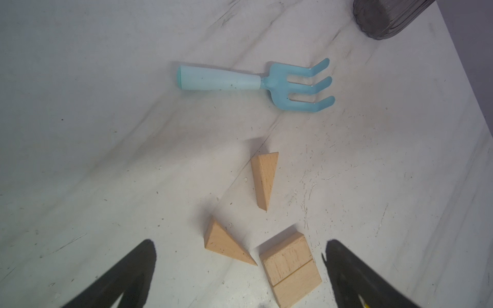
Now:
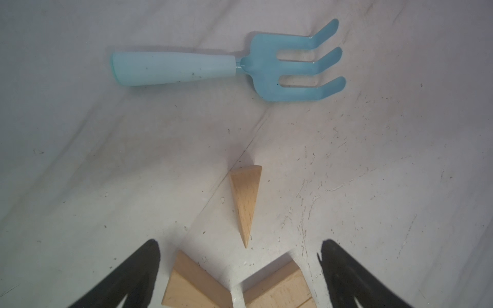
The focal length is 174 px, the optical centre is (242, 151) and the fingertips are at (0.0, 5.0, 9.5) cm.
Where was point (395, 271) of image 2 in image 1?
[374, 248]
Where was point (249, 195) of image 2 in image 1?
[270, 172]
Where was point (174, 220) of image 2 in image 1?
[209, 191]
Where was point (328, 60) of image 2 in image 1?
[322, 84]
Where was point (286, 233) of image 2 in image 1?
[292, 209]
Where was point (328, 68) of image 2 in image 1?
[322, 90]
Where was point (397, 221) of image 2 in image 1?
[374, 207]
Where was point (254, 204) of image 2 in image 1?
[273, 179]
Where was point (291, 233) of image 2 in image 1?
[296, 210]
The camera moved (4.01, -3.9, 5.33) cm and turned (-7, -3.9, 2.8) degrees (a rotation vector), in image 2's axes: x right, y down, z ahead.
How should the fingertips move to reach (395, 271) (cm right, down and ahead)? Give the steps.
In image 1: (374, 248)
Lens distortion: small
Corrected for the turn = (374, 248) rotated by (7, 3.9, -2.8) degrees = (389, 220)
Parallax in y = 220 − 271 = -51 px
Pixels from centre = 220 − 151 = 69 px
Depth = (focal length × move down − pixels from centre × move ahead) ÷ parallax = (174 × (-3.9) − 69 × 5.33) ÷ (-51) = (-678.6 − 367.77) ÷ (-51) = -1046.37 ÷ (-51) = 20.5 cm
Right of the camera ≈ 18.1 cm
Down from the camera ≈ 13.3 cm
From the fingertips = (right, down, depth) − fingertips = (18.1, 13.3, 20.5) − (0.0, 5.0, 9.5) = (18.1, 8.3, 11.0) cm
Is that point where the fingertips would close? no
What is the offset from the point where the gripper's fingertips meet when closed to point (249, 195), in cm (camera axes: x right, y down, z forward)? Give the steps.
In image 1: (270, 172)
Lens distortion: small
Corrected for the turn = (270, 172) rotated by (7, 3.9, -2.8) degrees = (283, 149)
Parallax in y = 149 − 195 = -46 px
Pixels from centre = 149 − 151 = -2 px
Depth = (focal length × move down − pixels from centre × move ahead) ÷ parallax = (174 × (-3.9) − (-2) × 5.33) ÷ (-46) = (-678.6 − (-10.66)) ÷ (-46) = -667.94 ÷ (-46) = 14.5 cm
Right of the camera ≈ 0.6 cm
Down from the camera ≈ 3.5 cm
From the fingertips = (right, down, depth) − fingertips = (0.6, 3.5, 14.5) − (0.0, 5.0, 9.5) = (0.6, -1.5, 5.0) cm
Is that point where the fingertips would close? no
